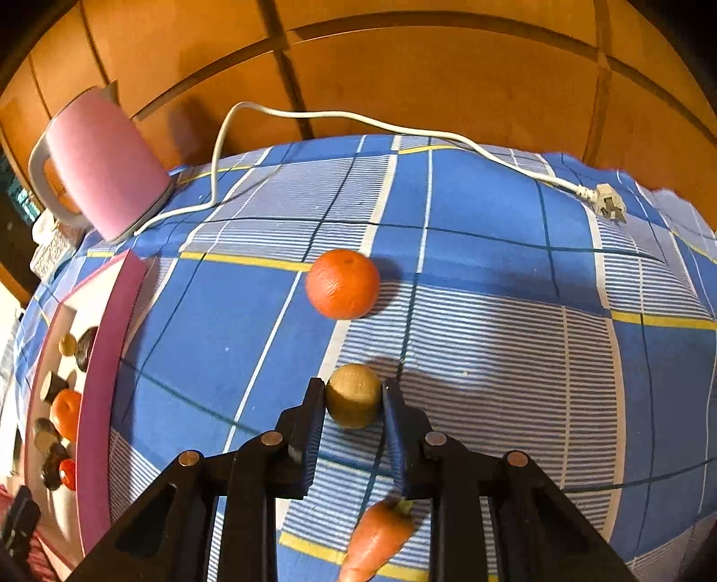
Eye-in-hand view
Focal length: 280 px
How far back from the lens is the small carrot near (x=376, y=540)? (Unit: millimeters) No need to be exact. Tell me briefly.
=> Estimated at 77mm.
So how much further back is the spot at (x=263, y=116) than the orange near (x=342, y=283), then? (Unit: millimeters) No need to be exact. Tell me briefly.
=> Depth difference is 163mm.
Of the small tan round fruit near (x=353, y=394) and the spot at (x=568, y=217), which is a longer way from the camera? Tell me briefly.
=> It's the spot at (x=568, y=217).
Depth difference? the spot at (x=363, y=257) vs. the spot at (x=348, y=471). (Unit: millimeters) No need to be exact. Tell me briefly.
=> It's 30mm deeper.
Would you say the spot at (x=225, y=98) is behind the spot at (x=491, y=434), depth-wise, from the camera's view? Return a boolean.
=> True
